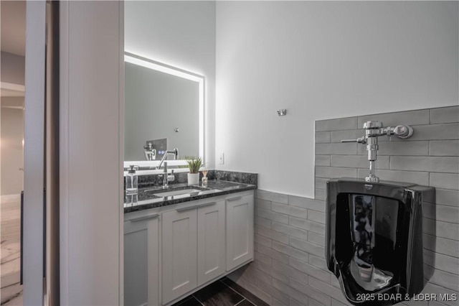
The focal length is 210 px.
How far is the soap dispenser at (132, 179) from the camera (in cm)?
158.5
